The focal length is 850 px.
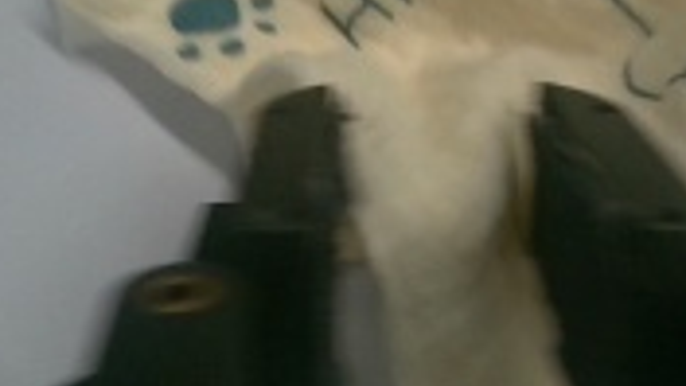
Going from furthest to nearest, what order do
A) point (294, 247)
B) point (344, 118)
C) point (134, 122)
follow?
point (134, 122), point (344, 118), point (294, 247)

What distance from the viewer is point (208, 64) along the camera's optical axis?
11.9 cm

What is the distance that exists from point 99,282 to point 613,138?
0.254ft

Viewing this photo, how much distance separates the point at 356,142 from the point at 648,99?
0.133 ft

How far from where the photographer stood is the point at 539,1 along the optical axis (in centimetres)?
12.0

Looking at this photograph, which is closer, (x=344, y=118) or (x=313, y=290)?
(x=313, y=290)

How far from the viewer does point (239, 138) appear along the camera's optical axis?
0.410 ft

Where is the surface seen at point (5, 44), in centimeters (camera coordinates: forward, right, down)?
(14.2, -5.7, -2.5)

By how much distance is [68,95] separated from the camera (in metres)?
0.139

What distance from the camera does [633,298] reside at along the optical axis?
0.243 feet

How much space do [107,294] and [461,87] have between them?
0.060 meters

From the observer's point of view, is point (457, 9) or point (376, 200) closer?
point (376, 200)

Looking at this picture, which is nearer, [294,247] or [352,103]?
[294,247]

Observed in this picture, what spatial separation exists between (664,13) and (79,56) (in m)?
0.092

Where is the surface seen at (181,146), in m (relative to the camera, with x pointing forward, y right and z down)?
(0.134, -0.025, -0.008)

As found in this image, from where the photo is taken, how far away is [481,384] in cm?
9.9

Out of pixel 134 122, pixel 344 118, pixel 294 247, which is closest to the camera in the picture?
pixel 294 247

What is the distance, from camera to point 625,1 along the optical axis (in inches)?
4.59

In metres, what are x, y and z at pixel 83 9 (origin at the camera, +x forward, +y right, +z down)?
(0.128, -0.039, -0.028)

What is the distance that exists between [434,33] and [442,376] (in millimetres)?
53

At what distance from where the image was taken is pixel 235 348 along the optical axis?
63 millimetres

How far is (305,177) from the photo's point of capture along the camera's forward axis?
0.083 m

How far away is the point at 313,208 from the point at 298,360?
13 mm
